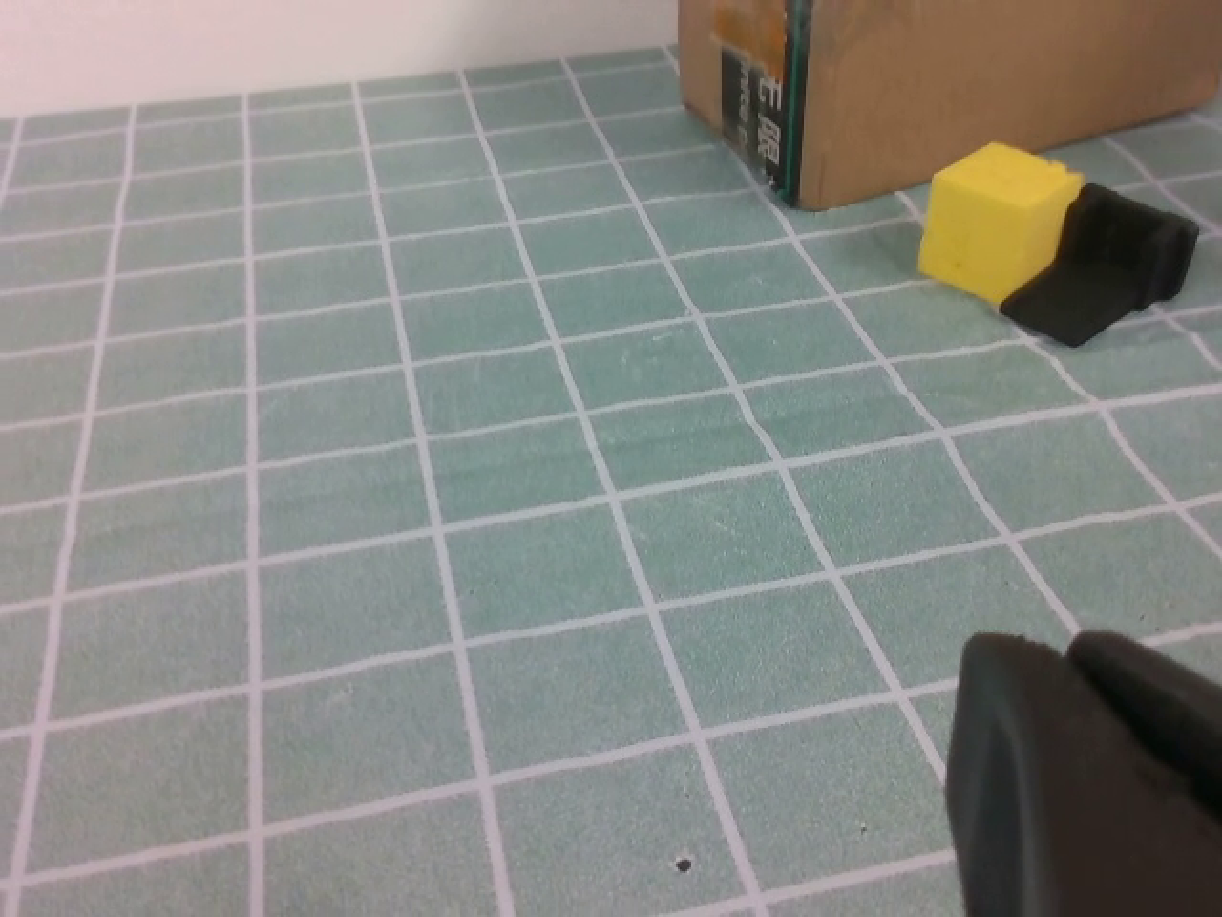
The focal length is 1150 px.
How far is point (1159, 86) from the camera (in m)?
0.484
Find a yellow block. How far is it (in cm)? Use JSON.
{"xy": [999, 205], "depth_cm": 37.7}
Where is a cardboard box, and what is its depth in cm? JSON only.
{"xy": [850, 104], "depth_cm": 42.7}
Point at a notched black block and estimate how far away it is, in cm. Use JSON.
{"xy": [1127, 253], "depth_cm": 37.7}
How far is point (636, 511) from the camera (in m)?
0.324
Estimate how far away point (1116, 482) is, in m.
0.321
